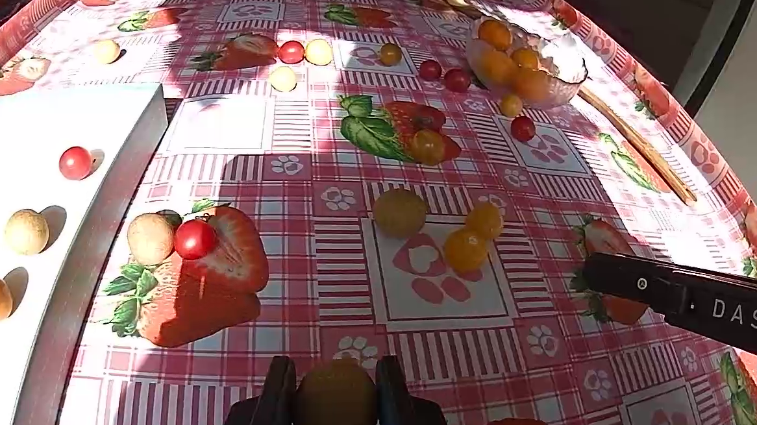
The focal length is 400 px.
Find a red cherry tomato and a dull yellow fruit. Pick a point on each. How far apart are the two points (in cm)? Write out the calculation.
Red cherry tomato: at (76, 163), depth ≈ 19.8 cm
Dull yellow fruit: at (398, 213), depth ≈ 19.6 cm
Offset in the image plane ≈ 19.0 cm
Depth offset = 19.8 - 19.6 = 0.2 cm
Straight-line distance = sqrt(offset in the image plane^2 + depth offset^2) = sqrt(19.0^2 + 0.2^2) = 19.0 cm
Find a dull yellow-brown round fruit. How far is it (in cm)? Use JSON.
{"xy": [335, 404], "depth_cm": 10.3}
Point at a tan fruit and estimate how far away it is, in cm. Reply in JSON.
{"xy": [150, 239], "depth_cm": 17.1}
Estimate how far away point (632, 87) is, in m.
0.37
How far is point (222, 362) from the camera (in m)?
0.16
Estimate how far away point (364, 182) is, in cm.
23.3
